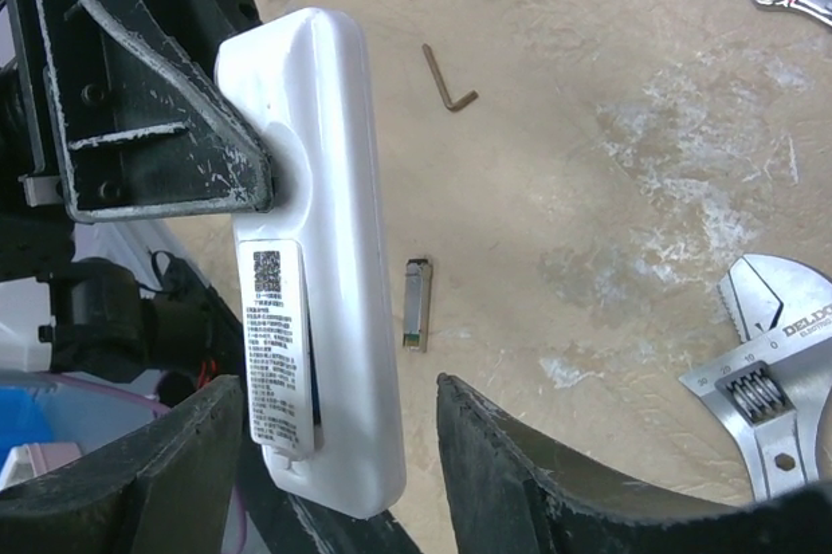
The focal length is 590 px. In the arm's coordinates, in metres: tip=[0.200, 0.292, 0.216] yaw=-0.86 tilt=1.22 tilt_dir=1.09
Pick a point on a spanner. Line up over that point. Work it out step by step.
Spanner: pixel (765, 384)
Going straight down, the gripper lands at: (336, 387)
Error right in the image ≈ 0.060 m
Error up in the image ≈ 0.007 m
Image right, in the arm's axes = (cos(yaw), sin(yaw)) = (cos(-0.86), sin(-0.86)) = (0.652, -0.758)
Image up, in the arm's axes = (-sin(yaw), cos(yaw)) = (0.758, 0.652)
Move = error right · image right + error up · image up = 0.060 · (0.652, -0.758) + 0.007 · (0.758, 0.652) = (0.044, -0.041) m
Target = tip + move = (0.200, 0.292) + (0.044, -0.041) = (0.244, 0.251) m
Length of the move = √(0.044² + (-0.041)²) = 0.060 m
Lined up before the move (within 0.02 m)? 0.060 ≥ 0.02, so no
